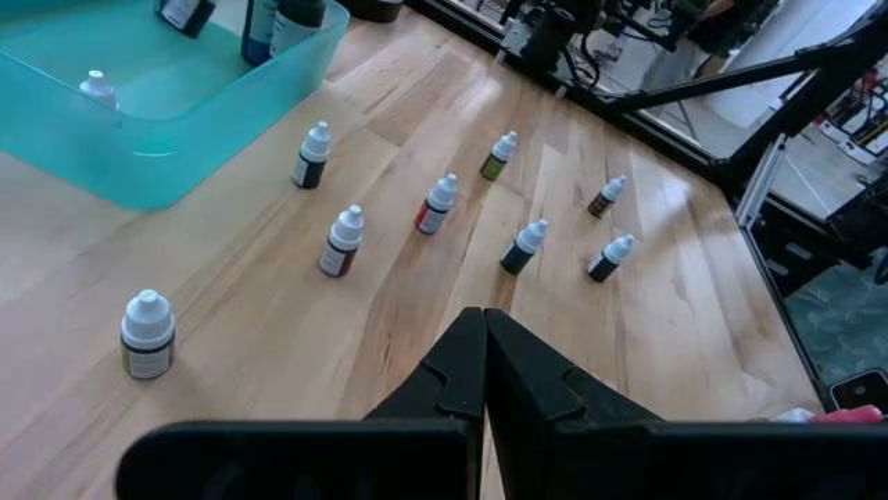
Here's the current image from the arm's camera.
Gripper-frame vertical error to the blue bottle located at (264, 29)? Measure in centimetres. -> up 10.3
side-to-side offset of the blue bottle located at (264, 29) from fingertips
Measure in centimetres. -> left 15.9
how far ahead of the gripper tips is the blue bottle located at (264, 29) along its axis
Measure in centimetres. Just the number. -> 30.2
